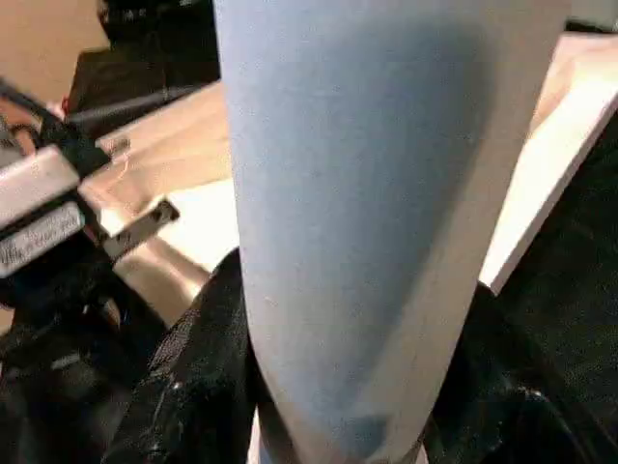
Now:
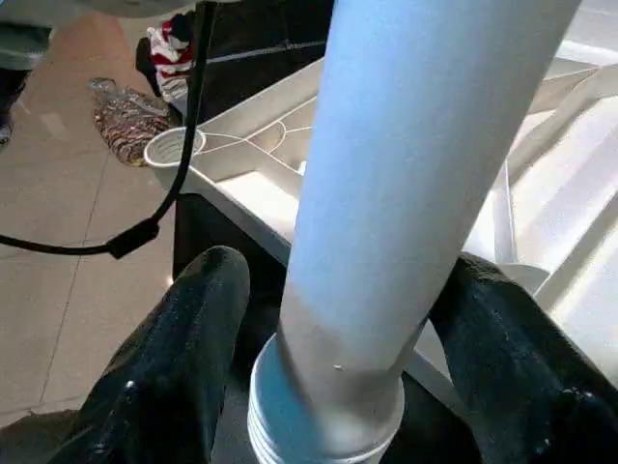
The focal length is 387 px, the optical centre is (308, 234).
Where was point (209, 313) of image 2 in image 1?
on the gripper
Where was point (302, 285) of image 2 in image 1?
moved
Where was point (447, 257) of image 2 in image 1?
on the gripper
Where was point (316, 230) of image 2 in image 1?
moved
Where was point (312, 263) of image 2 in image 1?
moved
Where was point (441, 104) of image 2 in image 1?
moved
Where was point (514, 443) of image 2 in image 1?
on the gripper
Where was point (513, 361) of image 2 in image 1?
on the gripper
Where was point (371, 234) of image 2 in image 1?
moved
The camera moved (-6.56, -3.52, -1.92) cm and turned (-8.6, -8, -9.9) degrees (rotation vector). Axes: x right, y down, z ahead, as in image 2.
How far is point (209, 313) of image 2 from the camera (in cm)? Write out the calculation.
Same point in image 1: it moves with the camera, so can't triangulate
Depth ≈ 7.2 cm
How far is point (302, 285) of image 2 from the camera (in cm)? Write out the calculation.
Same point in image 1: it moved, so can't triangulate
Depth ≈ 8.4 cm
